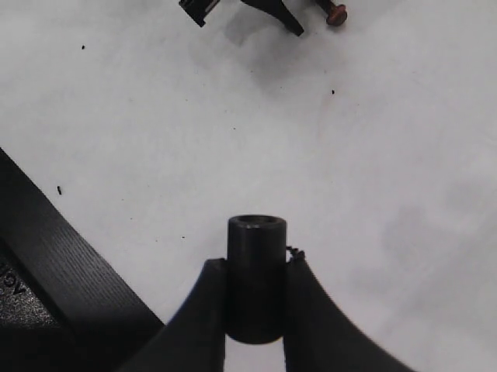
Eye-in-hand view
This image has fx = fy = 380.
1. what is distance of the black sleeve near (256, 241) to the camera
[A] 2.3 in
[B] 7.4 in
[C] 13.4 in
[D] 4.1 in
D
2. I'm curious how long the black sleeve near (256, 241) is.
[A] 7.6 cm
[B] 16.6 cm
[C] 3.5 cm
C
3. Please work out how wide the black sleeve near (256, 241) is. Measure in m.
0.015 m.
